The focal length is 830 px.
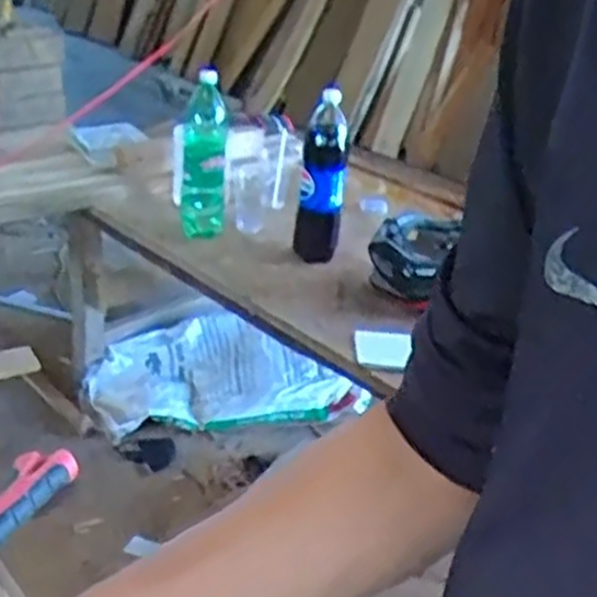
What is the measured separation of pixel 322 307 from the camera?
1.484 meters

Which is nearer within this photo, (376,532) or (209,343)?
(376,532)

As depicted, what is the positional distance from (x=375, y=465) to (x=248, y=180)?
150.2 centimetres

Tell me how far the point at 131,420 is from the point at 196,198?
2.194 ft

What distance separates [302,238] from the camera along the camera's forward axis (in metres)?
1.606

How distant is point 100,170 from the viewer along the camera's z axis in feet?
6.161

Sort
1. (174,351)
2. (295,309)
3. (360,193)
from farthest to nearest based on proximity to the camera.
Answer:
(174,351) > (360,193) > (295,309)

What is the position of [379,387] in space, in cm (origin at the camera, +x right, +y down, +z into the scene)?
(12.9, 14.1, 132.9)

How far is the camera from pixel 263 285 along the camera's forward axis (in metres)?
1.536

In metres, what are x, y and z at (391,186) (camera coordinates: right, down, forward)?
(0.227, -0.273, 2.021)

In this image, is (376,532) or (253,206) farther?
(253,206)

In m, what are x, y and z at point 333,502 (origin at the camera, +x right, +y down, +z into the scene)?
(0.018, 0.103, 0.424)

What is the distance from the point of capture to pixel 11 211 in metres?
1.746

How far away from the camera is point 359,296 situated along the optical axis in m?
1.527

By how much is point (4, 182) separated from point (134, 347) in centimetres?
65.5

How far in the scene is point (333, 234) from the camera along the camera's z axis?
159.0 cm

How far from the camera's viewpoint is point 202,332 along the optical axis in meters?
2.243

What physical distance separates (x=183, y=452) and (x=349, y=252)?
70.2 centimetres

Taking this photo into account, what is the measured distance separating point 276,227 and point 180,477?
25.05 inches

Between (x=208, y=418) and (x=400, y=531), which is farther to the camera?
(x=208, y=418)

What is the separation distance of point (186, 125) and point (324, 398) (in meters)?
0.793

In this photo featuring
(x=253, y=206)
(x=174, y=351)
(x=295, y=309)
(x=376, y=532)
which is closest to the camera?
(x=376, y=532)

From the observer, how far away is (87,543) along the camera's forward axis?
1.747 metres
